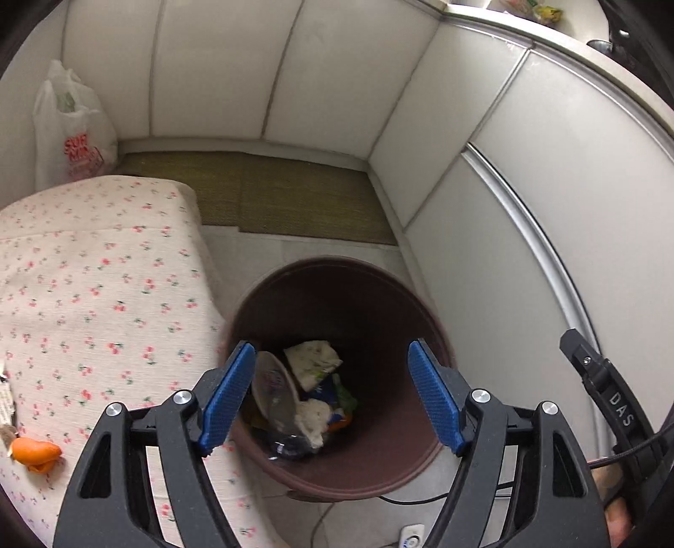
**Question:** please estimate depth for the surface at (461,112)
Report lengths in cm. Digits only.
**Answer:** 46.6

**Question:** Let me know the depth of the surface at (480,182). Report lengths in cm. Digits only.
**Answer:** 44.3

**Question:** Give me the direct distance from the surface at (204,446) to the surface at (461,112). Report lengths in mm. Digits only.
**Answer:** 694

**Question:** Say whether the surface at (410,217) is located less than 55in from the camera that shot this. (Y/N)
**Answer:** Y

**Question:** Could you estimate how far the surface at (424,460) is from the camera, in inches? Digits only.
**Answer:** 7.7

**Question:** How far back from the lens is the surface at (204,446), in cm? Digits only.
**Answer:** 5.6

